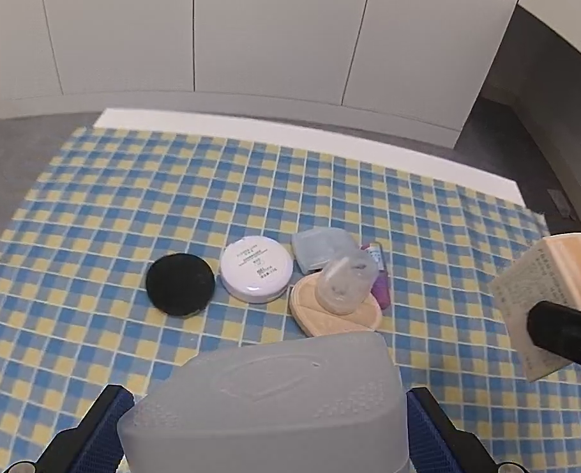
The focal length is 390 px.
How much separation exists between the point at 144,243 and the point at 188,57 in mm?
959

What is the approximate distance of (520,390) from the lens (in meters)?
0.276

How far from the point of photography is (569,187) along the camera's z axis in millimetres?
1330

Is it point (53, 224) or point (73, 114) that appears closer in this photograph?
point (53, 224)

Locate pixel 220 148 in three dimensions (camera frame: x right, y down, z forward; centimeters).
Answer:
(-7.3, -9.5, 40.9)

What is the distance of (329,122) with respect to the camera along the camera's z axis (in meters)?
1.275

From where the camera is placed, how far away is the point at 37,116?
1.169 meters

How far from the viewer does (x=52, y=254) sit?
0.975 feet

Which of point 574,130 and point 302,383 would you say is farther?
point 574,130

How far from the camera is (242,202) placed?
0.363 m

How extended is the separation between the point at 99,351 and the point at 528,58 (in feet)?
6.741

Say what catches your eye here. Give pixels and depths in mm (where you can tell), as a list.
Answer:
- black round puff (181,286): 285 mm
- clear dome case (347,281)
- purple tube (378,281): 307 mm
- frosted translucent plastic case (267,426): 87 mm
- checked tablecloth (113,265): 299 mm
- small frosted lid (318,249): 319 mm

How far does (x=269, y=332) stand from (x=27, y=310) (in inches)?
7.77

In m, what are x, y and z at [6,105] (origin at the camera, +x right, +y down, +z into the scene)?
(-1.030, -0.531, 1.114)

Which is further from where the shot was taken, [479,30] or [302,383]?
[479,30]

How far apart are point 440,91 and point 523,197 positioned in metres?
0.488

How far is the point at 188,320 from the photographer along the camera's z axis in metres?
0.278

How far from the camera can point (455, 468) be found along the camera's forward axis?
0.232ft
